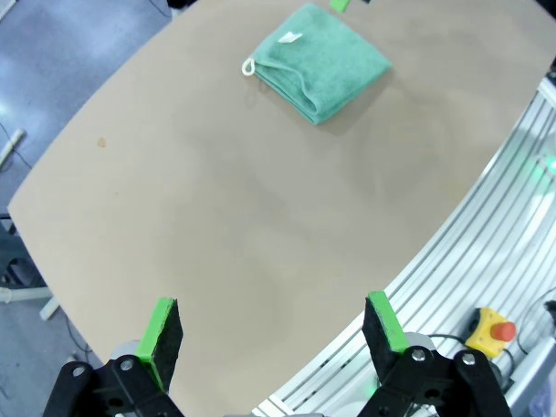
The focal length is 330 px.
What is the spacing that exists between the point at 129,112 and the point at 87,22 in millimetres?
1803

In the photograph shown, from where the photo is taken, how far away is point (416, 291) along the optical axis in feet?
1.903

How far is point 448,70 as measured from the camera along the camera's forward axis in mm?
493

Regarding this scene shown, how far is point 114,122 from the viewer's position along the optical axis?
52.6 centimetres

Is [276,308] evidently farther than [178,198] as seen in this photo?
No

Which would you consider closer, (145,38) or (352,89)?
(352,89)

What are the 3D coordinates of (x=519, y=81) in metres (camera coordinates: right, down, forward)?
(0.463, -0.244, 0.481)

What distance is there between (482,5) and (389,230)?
54.2 centimetres

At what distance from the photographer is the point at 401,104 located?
19.32 inches

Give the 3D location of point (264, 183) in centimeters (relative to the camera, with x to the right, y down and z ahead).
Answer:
(-2.0, -3.6, 48.9)

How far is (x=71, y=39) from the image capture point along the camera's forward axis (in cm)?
163.3

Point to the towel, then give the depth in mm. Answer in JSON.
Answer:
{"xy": [320, 64], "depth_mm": 496}

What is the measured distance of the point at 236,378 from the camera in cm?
45.0

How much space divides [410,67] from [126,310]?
0.619 metres

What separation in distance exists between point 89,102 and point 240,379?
1.830 feet

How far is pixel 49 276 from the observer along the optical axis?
1.627 feet

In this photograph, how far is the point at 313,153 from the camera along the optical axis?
49.0 cm
